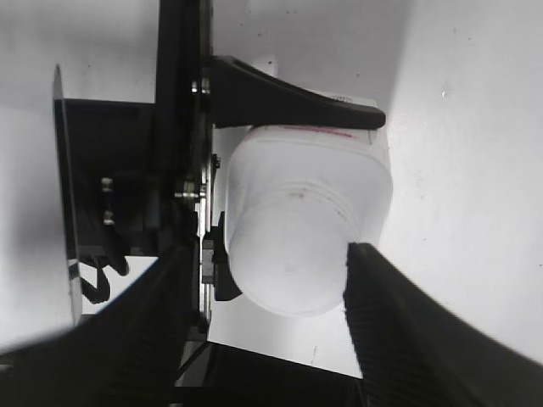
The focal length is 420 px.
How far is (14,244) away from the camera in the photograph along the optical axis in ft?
0.310

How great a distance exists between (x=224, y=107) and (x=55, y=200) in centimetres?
7.4

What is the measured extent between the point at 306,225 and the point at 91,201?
0.267 ft

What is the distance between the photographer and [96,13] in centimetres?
23.6

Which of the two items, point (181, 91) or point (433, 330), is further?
point (181, 91)

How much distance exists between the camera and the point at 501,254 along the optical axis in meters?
0.237

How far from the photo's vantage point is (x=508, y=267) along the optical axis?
0.787ft

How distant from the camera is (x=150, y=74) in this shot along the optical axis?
24.3cm

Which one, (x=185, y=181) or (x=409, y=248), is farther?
(x=409, y=248)

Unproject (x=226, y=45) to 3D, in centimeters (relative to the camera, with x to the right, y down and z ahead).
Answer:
(-2.6, -7.7, 22.5)

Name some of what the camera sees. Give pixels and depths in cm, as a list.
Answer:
- cap [293,264]: 12.0 cm

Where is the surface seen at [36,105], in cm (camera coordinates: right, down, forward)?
(-5.0, -1.7, 8.9)

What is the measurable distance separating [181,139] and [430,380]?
120 millimetres

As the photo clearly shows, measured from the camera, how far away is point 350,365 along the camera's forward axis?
30.3cm

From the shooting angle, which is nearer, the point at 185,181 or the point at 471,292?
the point at 185,181

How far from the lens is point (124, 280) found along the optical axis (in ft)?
1.052

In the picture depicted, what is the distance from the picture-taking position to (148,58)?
0.240 m

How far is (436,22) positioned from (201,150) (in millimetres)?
126
